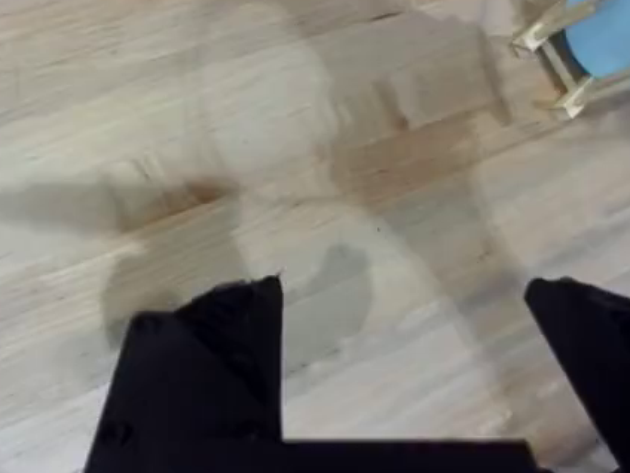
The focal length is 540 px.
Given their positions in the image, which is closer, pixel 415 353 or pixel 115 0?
pixel 115 0

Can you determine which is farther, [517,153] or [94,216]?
[517,153]

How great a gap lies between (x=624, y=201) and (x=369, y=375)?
0.299 metres

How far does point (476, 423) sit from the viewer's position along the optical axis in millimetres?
460

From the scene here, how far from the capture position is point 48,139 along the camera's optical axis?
1.138 ft

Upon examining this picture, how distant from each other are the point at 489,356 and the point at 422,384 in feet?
0.221

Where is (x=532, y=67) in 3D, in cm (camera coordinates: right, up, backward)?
(18.9, 14.7, -48.8)

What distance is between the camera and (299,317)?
40.6 cm

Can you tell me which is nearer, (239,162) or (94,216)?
(94,216)

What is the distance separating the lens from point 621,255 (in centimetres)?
52.1

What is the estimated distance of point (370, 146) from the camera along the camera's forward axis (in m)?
0.430

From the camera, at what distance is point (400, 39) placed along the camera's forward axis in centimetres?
44.1

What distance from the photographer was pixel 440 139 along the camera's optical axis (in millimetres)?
453

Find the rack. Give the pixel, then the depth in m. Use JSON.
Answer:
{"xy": [554, 45], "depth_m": 0.488}

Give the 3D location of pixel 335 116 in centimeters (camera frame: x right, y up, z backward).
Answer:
(1.5, 9.2, -42.0)

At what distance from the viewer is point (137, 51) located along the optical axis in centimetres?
36.9

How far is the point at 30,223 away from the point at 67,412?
0.127m

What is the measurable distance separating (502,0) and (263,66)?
22.5 centimetres
